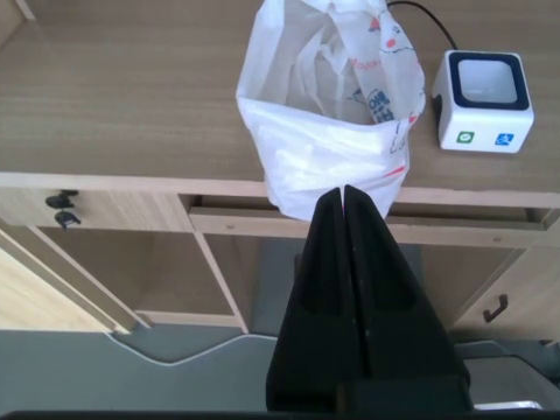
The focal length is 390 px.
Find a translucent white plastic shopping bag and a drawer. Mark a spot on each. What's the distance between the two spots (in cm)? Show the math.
Translucent white plastic shopping bag: at (331, 99), depth: about 53.5 cm
Drawer: at (130, 210), depth: about 55.0 cm
Difference in the image plane: about 32.5 cm
Depth difference = 55.0 - 53.5 = 1.5 cm
Straight-line distance = sqrt(difference in the image plane^2 + depth difference^2) = sqrt(32.5^2 + 1.5^2) = 32.5 cm
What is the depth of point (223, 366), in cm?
105.1
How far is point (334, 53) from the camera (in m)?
0.578
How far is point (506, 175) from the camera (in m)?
0.462
